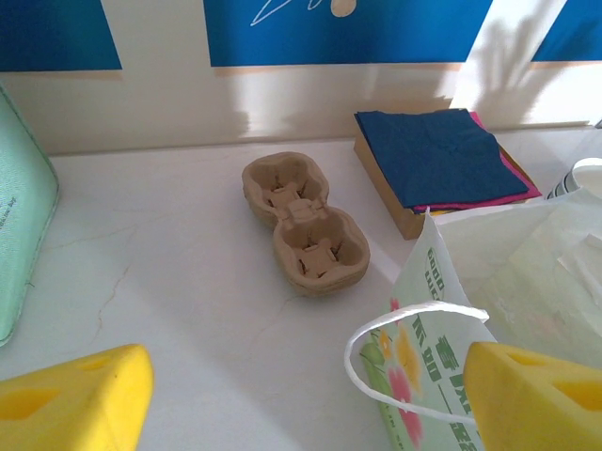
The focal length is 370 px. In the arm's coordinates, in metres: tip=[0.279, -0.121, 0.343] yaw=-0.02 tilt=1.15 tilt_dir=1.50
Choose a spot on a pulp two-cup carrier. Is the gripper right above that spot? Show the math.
Pulp two-cup carrier: pixel (306, 221)
Where the gripper would land: below the image
Offset right in the image ≈ 0.028 m
Offset up in the image ≈ 0.267 m
Image right, in the arm's axes = (cos(yaw), sin(yaw)) = (cos(-0.02), sin(-0.02)) = (1.000, -0.020)
Image up, in the arm's axes = (-sin(yaw), cos(yaw)) = (0.020, 1.000)
Move = offset right * image right + offset up * image up = 0.028 * (1.000, -0.020) + 0.267 * (0.020, 1.000) = (0.033, 0.266) m
Target = tip + move = (0.279, -0.121) + (0.033, 0.266) = (0.312, 0.145) m
Length of the move = sqrt(0.033^2 + 0.266^2) = 0.268 m
Lined up (within 0.02 m)? 0.268 >= 0.02, so no
